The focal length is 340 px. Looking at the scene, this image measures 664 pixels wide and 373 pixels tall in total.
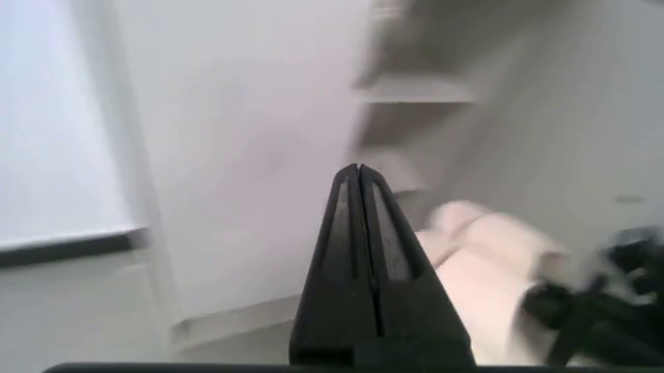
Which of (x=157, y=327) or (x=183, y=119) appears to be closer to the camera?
(x=183, y=119)

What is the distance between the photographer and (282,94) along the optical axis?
0.279 m

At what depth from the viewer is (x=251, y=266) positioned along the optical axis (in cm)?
39.3

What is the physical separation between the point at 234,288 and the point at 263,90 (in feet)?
0.805

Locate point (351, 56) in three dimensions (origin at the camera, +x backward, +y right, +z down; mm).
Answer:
(-294, 19, -115)

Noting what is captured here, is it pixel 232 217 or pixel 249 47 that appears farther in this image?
pixel 232 217

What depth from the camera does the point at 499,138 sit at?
0.578m

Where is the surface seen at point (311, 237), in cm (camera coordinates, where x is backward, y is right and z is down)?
(-41.6, -2.2, 5.8)

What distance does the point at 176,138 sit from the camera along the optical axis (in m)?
0.253

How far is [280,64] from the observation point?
264 mm

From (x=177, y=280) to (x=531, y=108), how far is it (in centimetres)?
56.8

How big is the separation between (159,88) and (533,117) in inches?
22.12

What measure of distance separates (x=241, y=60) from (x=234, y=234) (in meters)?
0.175

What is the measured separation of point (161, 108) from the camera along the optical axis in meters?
0.235

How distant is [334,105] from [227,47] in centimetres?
11.1

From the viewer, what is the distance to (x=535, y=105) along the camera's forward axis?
54.2 cm

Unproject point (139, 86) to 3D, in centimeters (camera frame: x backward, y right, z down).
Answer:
(-22.0, -12.3, -6.7)

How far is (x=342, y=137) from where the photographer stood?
34.3cm

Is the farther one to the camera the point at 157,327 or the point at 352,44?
the point at 157,327

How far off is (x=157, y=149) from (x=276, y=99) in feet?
0.325

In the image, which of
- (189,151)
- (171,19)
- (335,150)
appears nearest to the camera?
(171,19)

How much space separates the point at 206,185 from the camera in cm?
29.3

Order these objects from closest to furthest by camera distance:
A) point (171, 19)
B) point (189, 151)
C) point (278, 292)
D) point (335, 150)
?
1. point (171, 19)
2. point (189, 151)
3. point (335, 150)
4. point (278, 292)
